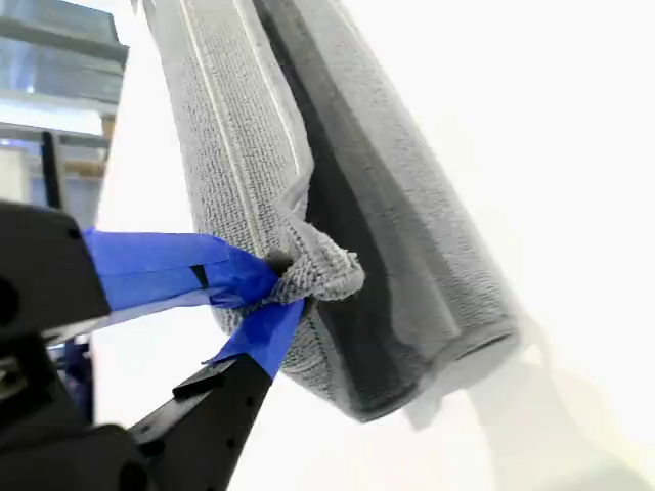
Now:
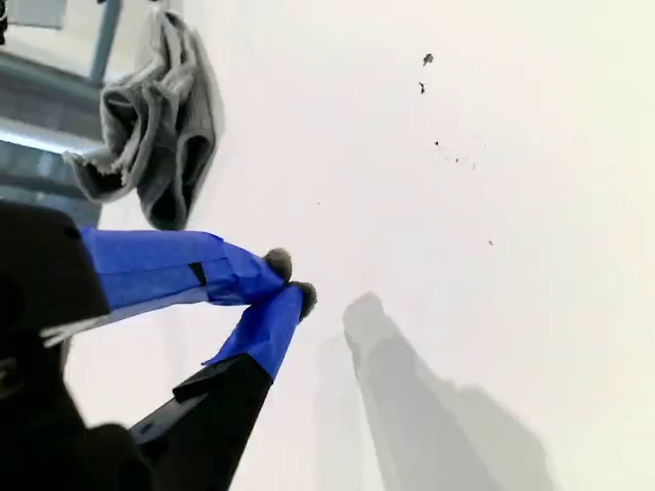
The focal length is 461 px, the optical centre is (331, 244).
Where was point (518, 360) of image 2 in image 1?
out of view
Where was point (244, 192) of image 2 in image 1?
[457, 55]
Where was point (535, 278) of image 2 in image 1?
out of view
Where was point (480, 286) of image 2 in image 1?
out of view
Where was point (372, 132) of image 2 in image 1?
out of view
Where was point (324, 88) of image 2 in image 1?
out of view
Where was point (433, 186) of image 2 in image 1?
out of view
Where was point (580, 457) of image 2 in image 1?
out of view
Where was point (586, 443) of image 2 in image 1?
out of view
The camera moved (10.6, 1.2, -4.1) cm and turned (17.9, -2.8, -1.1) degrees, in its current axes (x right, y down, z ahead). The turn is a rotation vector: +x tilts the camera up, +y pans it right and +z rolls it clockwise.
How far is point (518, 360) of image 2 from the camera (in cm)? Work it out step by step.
Same point in image 1: out of view, so can't triangulate
Estimated depth ~ 10.4 cm
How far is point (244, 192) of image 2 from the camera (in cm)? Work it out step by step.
Same point in image 1: (457, 55)
Lens distortion: small
Without the rotation = (457, 55) rotated by (-17.9, 2.8, 1.1) degrees = (474, 210)
Disparity in x = 474 - 244 = 230 px
Pixels from centre = 474 - 331 = 143 px
Depth = (focal length * move right - pixels from centre * move ahead) / disparity = (461 * 10.6 - 143 * (-4.1)) / 230 = (4886.6 - (-586.3)) / 230 = 5472.9 / 230 = 23.8 cm
